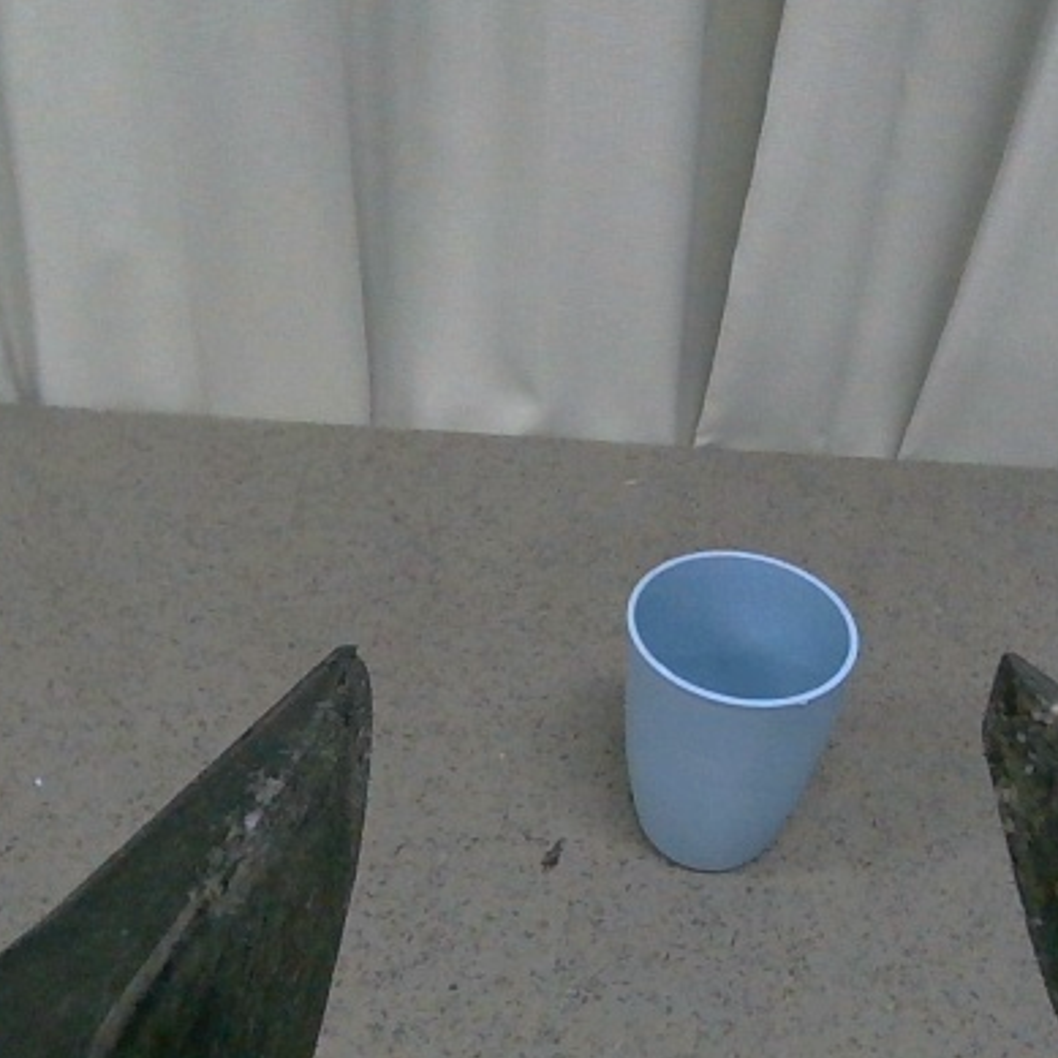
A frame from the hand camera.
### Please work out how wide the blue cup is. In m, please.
about 0.071 metres

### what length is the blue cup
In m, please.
about 0.115 metres

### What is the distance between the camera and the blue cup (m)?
about 0.423 metres

